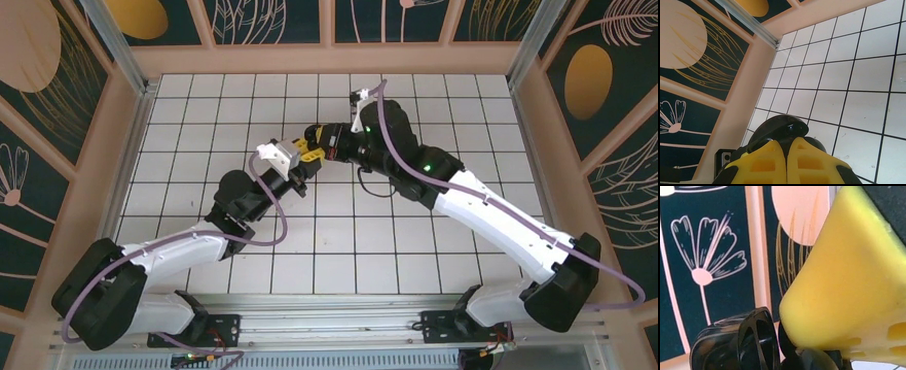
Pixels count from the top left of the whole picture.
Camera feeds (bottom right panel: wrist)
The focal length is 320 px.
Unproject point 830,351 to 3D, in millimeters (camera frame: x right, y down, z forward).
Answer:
(12, 18, 78)

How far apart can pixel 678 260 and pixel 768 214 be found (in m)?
0.220

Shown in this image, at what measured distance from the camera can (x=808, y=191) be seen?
2.539ft

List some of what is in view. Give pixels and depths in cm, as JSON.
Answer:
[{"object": "lid", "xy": [732, 367], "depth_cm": 6.1}]

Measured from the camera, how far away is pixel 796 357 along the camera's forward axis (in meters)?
0.067

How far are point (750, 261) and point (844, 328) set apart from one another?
0.614 metres

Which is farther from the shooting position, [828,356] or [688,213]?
[688,213]

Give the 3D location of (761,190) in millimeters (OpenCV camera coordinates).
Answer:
(-42, -177, 683)

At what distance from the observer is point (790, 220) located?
2.438ft

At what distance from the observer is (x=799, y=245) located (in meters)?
0.771

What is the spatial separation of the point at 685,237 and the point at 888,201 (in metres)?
0.549

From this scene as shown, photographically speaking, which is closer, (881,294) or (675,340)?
(881,294)

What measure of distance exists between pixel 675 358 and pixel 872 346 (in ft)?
1.837

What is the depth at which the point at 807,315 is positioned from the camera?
78 mm

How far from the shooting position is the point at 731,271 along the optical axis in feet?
2.121

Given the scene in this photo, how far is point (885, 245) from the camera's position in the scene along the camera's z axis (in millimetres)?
62

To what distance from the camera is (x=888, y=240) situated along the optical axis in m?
0.062

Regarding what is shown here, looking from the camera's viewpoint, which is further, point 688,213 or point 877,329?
point 688,213
